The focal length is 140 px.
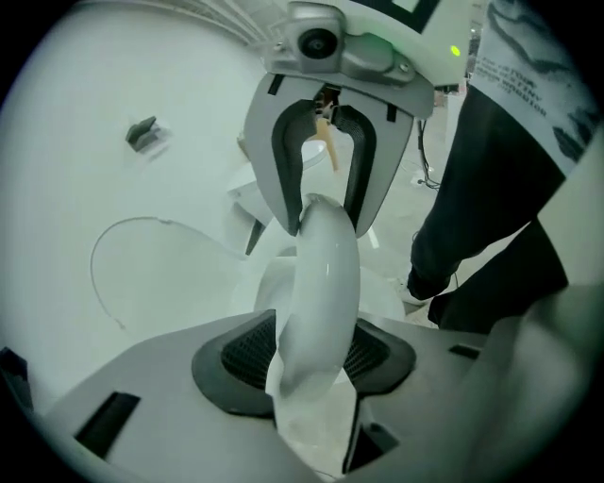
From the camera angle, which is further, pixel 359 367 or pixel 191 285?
pixel 191 285

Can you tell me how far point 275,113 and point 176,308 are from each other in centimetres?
47.9

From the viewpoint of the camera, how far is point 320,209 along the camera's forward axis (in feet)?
0.383

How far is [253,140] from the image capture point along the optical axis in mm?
85

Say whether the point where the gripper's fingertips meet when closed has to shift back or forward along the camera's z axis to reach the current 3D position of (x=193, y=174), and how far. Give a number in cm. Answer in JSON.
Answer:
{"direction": "forward", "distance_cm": 60.6}

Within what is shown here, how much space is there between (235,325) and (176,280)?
1.320 ft

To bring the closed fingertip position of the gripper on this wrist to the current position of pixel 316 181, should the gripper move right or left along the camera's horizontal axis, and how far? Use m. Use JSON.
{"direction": "right", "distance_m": 0.077}

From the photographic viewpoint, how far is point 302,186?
0.811 m

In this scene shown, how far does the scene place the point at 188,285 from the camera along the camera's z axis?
34.5cm

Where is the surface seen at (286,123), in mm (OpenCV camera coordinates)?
(-11, -80, 80)

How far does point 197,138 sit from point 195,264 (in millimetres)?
965

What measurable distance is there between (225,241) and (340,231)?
95.8 cm

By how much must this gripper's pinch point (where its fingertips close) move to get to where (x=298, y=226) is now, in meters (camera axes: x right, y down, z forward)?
(-0.011, -0.066, 0.009)

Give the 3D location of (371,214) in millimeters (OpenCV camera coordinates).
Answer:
(52, -20, 100)

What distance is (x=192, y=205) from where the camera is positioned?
694 mm

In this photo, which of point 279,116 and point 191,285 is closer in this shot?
point 279,116

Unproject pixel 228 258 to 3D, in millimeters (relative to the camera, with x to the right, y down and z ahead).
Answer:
(-259, 62, 470)

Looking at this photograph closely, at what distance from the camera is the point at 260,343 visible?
84 mm

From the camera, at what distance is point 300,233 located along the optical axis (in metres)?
0.113

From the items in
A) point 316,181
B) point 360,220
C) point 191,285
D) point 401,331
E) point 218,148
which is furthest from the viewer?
point 218,148

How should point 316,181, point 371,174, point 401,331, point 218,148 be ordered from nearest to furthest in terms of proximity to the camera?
point 401,331, point 371,174, point 316,181, point 218,148

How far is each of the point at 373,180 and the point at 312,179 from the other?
767mm

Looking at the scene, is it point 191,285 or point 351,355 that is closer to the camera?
point 351,355

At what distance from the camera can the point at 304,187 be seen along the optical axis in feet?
2.687

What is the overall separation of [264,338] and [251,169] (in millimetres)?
1072

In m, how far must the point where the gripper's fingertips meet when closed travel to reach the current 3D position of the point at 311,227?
0.064

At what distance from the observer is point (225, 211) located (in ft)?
3.067
